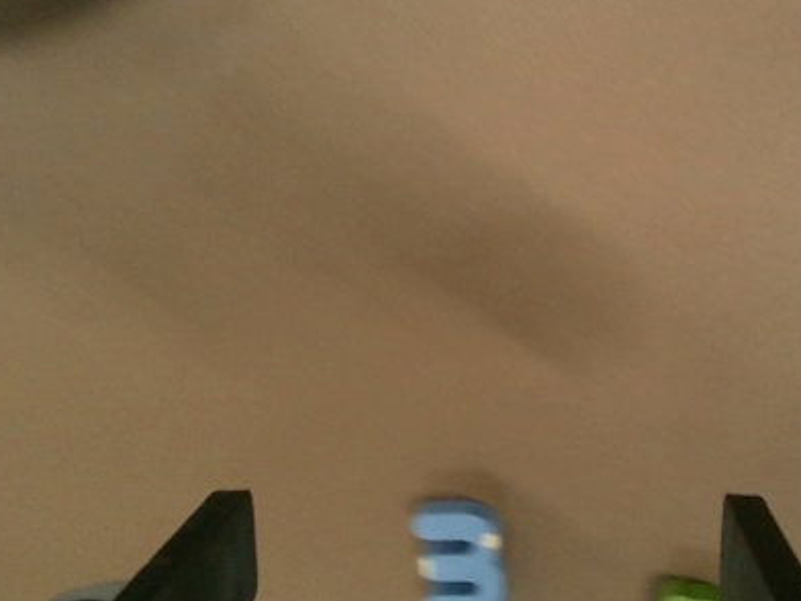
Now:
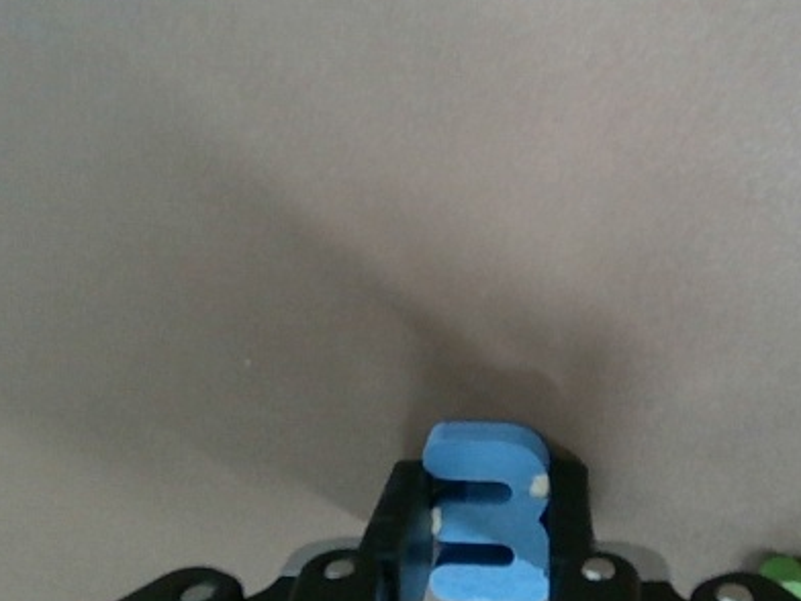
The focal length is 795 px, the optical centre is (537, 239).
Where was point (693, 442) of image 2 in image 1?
[611, 501]
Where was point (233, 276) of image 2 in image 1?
[309, 395]
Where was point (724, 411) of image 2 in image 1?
[630, 481]
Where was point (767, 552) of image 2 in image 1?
[665, 575]
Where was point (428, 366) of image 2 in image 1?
[435, 452]
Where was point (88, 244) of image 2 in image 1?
[217, 375]
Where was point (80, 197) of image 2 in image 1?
[212, 346]
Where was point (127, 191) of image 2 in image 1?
[242, 342]
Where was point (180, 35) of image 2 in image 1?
[275, 248]
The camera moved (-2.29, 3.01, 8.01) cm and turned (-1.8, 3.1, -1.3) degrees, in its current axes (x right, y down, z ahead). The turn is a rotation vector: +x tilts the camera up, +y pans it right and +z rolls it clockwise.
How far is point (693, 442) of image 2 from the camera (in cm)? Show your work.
Same point in image 1: (611, 501)
Lens distortion: small
With the camera's turn undone = (611, 501) rotated by (1.8, -3.1, 1.3) degrees = (562, 474)
Disparity in x = 562 − 693 = -131 px
Pixels from centre = 562 − 537 = 25 px
Depth = (focal length × move right − pixels from centre × move ahead) / disparity = (795 × (-2.29) − 25 × 8.01) / (-131) = (-1820.55 − 200.25) / (-131) = -2020.8 / (-131) = 15.4 cm
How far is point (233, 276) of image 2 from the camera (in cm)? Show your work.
Same point in image 1: (309, 395)
Lens distortion: small
With the camera's turn undone = (309, 395) rotated by (1.8, -3.1, 1.3) degrees = (260, 366)
Disparity in y = 366 − 276 = 90 px
Pixels from centre = 366 − 239 = 127 px
Depth = (focal length × move down − pixels from centre × move ahead) / disparity = (795 × 3.01 − 127 × 8.01) / 90 = (2392.95 − 1017.27) / 90 = 1375.68 / 90 = 15.3 cm
